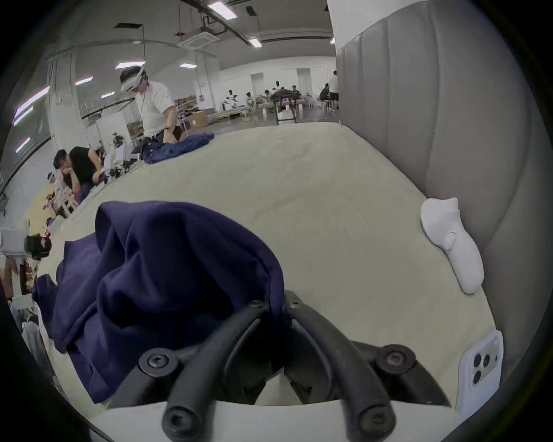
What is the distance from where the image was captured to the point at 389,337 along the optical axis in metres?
0.089

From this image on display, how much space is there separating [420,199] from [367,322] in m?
0.224

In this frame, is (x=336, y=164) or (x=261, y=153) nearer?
(x=336, y=164)

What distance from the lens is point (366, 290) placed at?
12.5 cm

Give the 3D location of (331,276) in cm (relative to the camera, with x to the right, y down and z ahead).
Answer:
(5.2, 5.2, 14.4)

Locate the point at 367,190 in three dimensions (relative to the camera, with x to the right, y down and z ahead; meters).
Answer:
(0.144, -0.048, 0.231)

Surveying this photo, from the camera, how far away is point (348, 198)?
0.724ft

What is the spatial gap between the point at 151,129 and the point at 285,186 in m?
1.446

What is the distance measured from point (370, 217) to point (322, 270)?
0.331 ft

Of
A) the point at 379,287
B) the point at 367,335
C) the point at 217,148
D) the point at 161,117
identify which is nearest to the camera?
the point at 367,335

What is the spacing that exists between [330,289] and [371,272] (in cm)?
4.5

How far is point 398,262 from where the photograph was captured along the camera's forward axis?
0.450 ft

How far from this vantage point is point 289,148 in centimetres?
40.8

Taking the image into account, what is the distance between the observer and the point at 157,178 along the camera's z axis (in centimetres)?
41.1

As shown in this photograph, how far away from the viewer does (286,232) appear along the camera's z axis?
0.617ft

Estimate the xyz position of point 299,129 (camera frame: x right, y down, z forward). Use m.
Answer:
(0.091, -0.372, 0.592)

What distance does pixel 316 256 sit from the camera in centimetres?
16.1

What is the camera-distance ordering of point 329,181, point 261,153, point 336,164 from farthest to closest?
point 261,153 > point 336,164 > point 329,181

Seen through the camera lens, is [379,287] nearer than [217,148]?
Yes

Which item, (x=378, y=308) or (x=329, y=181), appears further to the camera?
(x=329, y=181)

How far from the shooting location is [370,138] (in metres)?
0.393

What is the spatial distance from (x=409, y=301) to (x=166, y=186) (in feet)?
1.616

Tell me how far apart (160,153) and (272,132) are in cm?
54.8
